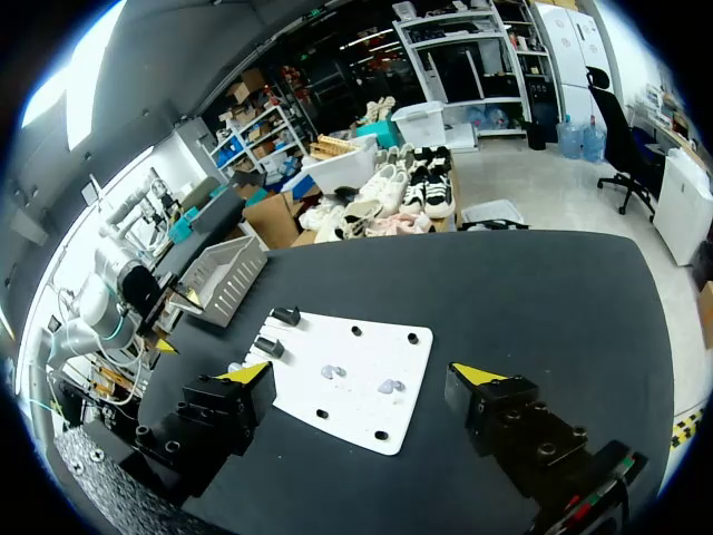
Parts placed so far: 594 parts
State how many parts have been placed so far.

594 parts

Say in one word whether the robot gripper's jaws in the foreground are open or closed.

Open

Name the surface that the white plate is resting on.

A dark grey tabletop

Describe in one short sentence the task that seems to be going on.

The robot seems to be handling small parts on a white plate with holes.

What is the depth value of the board near <368, 417>?

~0.233 m.

